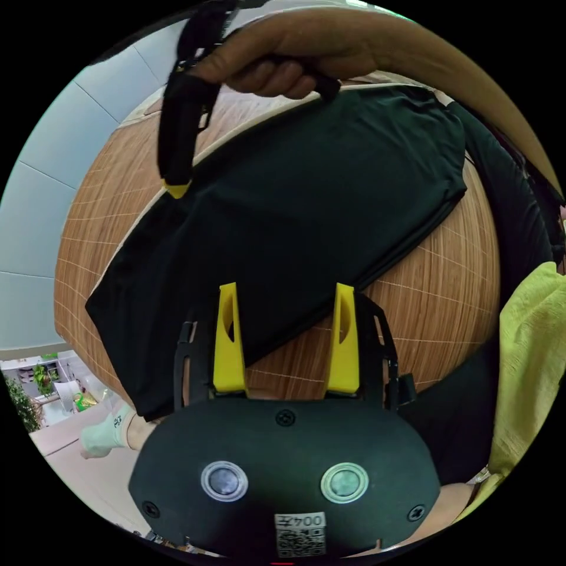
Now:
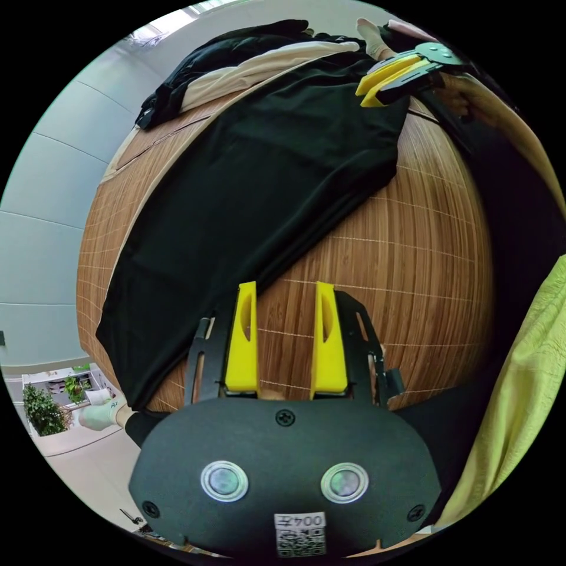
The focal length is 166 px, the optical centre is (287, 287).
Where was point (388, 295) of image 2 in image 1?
[465, 270]
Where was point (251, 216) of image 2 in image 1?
[396, 190]
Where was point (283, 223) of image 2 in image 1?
[419, 206]
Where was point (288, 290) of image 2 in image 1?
[424, 257]
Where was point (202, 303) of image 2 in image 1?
[355, 257]
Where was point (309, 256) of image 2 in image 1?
[432, 234]
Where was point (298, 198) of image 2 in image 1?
[424, 192]
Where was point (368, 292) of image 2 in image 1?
[458, 266]
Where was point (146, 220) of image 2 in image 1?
[240, 151]
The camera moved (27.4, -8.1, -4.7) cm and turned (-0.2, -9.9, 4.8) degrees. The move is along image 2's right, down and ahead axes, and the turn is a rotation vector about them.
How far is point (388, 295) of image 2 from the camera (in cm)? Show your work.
In image 1: (465, 270)
Lens distortion: too large to triangulate
Estimated depth ≈ 20.6 cm
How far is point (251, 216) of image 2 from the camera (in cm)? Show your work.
In image 1: (396, 190)
Lens distortion: too large to triangulate
Estimated depth ≈ 24.2 cm
